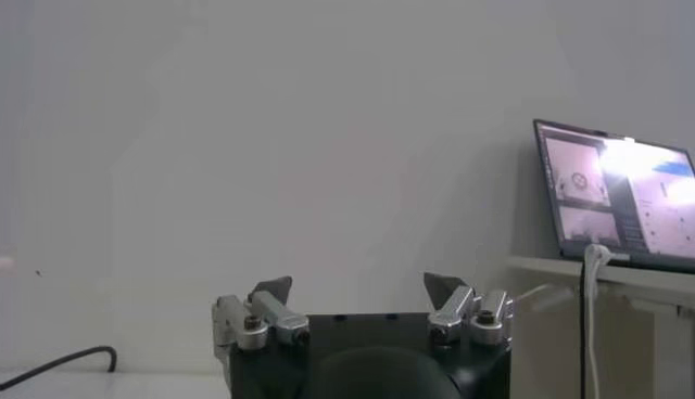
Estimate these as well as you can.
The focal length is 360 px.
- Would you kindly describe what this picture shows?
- The picture shows an open robot gripper with metal jaws at the bottom, in front of a plain pale wall, with a lit screen on a pale surface to the right and a dark cable at the lower left.
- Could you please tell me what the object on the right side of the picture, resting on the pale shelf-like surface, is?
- It is a laptop or similar device with its screen lit up.
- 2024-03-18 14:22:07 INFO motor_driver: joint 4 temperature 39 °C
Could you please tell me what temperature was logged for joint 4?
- The logged temperature for joint 4 was 39 °C.
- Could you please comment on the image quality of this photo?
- Slightly soft, with bright glare on the screen.
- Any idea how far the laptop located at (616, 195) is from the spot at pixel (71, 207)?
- 89.1 centimetres
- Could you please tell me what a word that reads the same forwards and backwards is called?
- Such a word is called a palindrome.
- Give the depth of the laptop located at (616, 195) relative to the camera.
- 63.3 centimetres
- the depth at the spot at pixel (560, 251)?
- 55.7 centimetres
